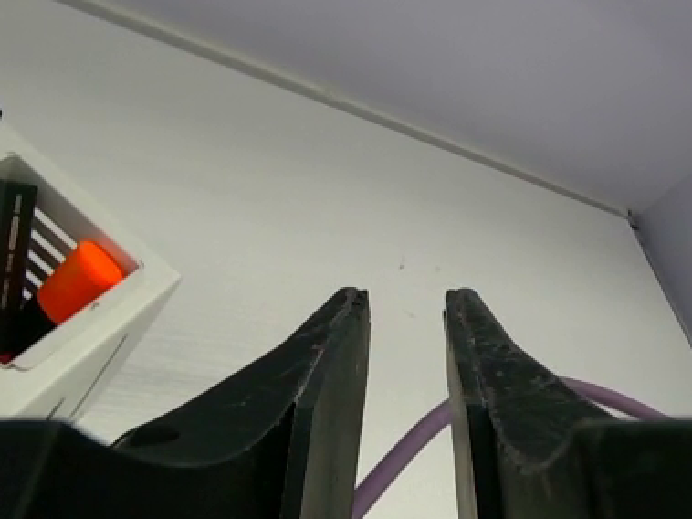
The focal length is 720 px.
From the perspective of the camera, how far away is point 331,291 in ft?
1.866

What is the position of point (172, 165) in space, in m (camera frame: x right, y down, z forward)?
(-0.129, -0.072, 0.556)

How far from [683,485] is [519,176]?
886 mm

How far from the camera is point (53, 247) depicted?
1.106 feet

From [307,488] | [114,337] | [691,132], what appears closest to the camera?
[307,488]

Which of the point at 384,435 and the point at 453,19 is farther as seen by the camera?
the point at 453,19

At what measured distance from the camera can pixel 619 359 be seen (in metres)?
0.747

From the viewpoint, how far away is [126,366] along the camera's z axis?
44.1cm

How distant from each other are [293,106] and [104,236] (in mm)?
396

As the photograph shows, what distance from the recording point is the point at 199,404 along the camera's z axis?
9.1cm

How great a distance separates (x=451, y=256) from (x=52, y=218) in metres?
0.425

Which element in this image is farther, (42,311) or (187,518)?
(42,311)

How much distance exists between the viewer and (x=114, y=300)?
30.4 centimetres

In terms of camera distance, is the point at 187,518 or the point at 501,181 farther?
the point at 501,181

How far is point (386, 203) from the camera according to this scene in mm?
678

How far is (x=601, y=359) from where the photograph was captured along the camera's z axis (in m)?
0.726

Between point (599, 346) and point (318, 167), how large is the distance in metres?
0.352

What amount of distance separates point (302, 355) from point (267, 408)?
2.0 centimetres

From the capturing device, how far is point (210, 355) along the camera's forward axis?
1.560ft

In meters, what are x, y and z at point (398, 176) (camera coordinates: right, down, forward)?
(0.054, -0.084, 0.719)

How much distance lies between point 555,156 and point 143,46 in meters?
0.534

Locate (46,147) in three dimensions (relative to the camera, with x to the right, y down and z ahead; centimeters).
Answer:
(-20.0, -7.6, 50.3)

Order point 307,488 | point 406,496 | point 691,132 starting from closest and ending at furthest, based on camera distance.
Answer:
point 307,488 → point 406,496 → point 691,132
